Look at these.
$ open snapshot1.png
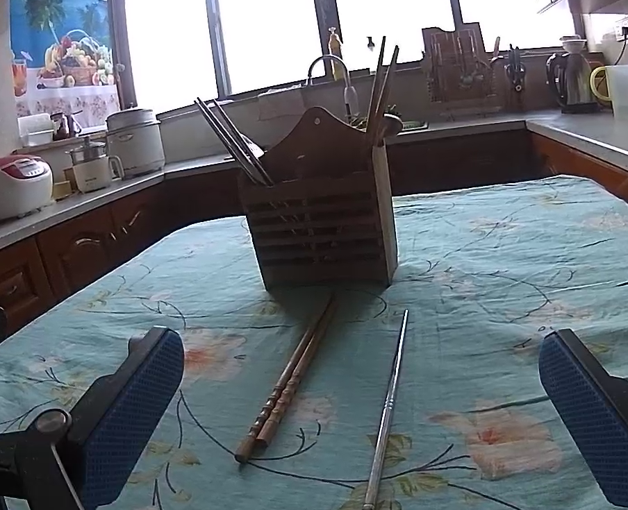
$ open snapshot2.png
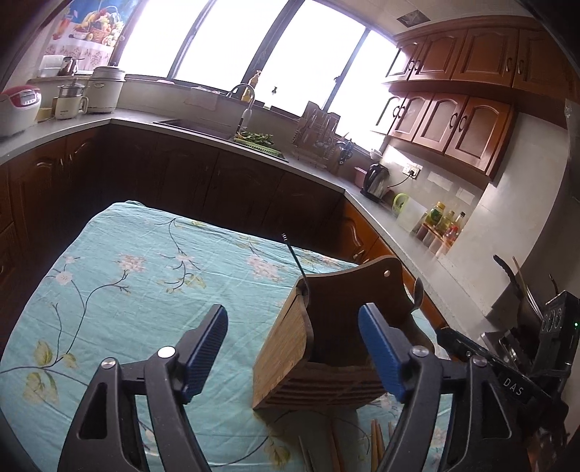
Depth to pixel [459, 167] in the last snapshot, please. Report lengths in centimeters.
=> 88.2
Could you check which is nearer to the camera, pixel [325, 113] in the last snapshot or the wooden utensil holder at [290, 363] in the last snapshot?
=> wooden utensil holder at [290, 363] in the last snapshot
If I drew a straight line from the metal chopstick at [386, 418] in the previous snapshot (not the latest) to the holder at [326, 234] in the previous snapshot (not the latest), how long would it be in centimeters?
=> 22.5
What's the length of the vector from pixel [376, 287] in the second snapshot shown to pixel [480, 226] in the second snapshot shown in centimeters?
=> 89.4
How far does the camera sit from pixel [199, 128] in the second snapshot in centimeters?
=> 125.2
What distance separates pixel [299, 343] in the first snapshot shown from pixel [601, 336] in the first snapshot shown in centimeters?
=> 23.6
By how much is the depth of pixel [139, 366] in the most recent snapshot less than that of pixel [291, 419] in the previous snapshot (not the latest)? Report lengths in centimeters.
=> 20.1
